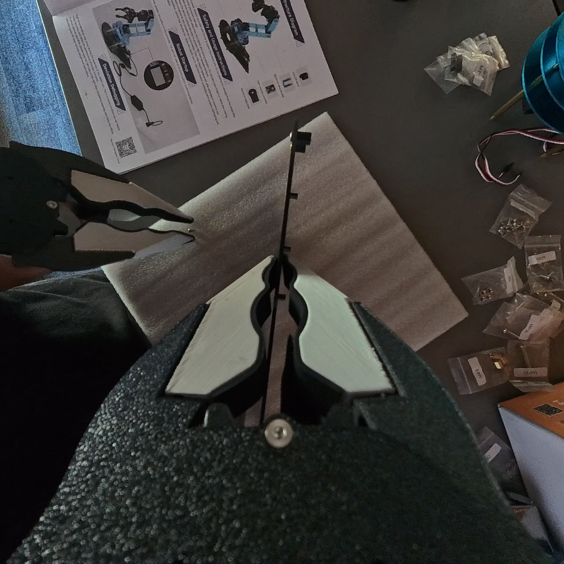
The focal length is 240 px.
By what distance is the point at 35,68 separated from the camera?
1417 mm

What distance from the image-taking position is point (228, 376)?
0.067 m

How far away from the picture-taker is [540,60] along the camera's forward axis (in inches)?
8.54

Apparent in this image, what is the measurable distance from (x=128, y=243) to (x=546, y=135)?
1.504 feet

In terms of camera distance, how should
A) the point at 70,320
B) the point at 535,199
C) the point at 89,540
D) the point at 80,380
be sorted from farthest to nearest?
the point at 535,199 → the point at 70,320 → the point at 80,380 → the point at 89,540

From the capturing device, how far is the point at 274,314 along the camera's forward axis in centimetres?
25.7

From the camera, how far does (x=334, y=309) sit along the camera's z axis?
3.64 inches

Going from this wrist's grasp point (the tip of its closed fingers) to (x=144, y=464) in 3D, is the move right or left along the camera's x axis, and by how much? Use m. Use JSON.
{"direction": "left", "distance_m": 0.026}

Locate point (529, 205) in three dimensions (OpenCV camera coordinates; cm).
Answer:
(27.9, -8.6, 26.7)

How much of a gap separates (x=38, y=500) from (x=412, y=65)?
0.519 meters

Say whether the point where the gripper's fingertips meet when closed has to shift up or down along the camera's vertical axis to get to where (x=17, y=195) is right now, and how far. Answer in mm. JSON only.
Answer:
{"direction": "up", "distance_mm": 44}

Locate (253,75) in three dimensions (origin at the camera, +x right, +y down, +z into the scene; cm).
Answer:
(-3.4, -24.3, 27.8)

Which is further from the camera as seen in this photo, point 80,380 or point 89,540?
point 80,380

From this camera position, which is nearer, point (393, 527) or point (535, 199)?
point (393, 527)

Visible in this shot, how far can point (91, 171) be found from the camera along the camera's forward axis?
0.639 feet

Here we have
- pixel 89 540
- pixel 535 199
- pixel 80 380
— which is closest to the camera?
pixel 89 540

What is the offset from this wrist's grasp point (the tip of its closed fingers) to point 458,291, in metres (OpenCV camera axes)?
(0.200, 0.026, 0.114)

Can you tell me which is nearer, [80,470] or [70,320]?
[80,470]

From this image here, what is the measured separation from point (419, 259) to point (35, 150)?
1.167 ft

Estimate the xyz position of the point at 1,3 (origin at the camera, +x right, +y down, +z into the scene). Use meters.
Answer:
(-1.698, -1.684, 1.433)

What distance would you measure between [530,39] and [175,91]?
1.374 feet

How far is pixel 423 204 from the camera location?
10.64 inches

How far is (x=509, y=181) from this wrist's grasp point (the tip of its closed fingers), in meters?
0.302

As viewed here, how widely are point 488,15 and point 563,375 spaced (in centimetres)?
42.2

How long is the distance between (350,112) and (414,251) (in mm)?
178

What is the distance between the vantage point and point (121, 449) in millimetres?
52

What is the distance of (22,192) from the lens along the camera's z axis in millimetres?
164
